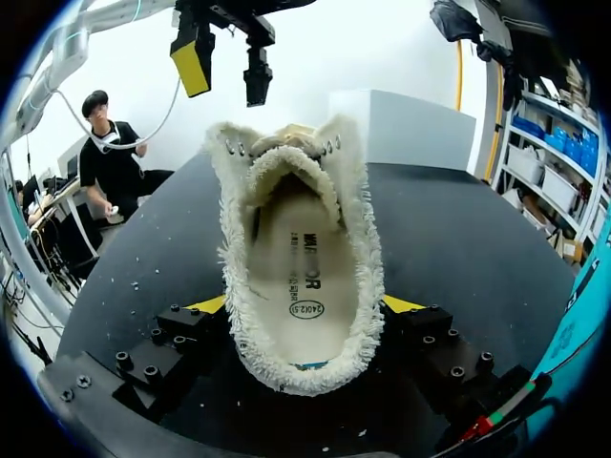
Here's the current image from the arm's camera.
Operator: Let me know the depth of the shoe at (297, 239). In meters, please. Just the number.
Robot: 0.134
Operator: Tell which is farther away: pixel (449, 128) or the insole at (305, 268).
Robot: pixel (449, 128)
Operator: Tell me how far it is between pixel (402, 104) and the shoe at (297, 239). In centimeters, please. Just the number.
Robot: 33.1
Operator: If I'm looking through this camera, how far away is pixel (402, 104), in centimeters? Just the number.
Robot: 28.8
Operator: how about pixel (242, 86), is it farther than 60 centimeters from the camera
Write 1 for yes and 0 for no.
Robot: 1
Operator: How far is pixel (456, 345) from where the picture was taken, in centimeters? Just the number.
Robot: 5.0
